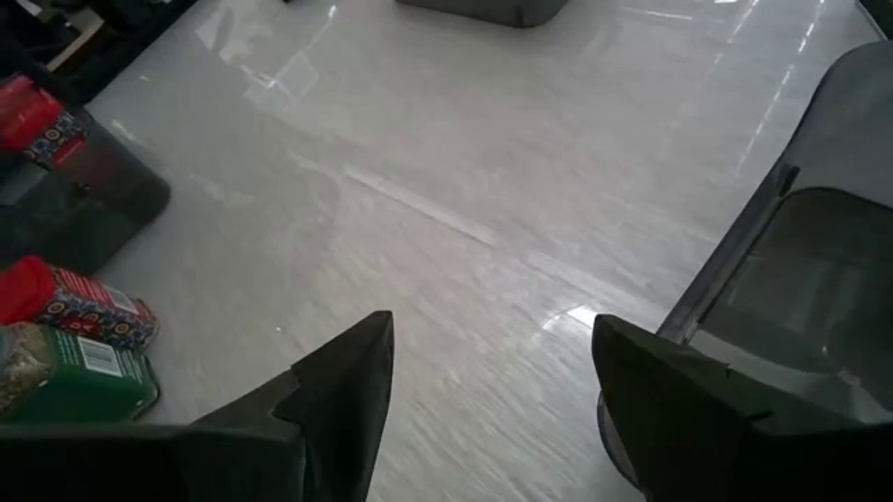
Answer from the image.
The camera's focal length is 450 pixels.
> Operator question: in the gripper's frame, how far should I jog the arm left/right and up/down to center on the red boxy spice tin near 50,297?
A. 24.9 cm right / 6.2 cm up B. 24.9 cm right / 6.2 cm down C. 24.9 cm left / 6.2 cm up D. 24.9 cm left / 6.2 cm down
D. 24.9 cm left / 6.2 cm down
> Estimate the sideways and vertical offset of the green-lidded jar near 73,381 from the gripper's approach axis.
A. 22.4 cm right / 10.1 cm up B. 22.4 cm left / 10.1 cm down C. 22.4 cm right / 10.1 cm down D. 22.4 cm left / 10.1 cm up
B. 22.4 cm left / 10.1 cm down
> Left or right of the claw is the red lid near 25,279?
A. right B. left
B. left
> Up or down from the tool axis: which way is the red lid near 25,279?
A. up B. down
B. down
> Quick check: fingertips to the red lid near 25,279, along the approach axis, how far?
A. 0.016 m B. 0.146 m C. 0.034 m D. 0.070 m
B. 0.146 m
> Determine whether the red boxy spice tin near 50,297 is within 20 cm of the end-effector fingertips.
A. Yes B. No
B. No
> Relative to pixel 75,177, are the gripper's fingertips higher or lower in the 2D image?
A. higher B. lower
B. lower
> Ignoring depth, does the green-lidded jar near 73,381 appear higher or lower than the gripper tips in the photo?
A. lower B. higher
A. lower
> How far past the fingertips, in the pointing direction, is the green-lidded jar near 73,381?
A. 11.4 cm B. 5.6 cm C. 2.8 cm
A. 11.4 cm
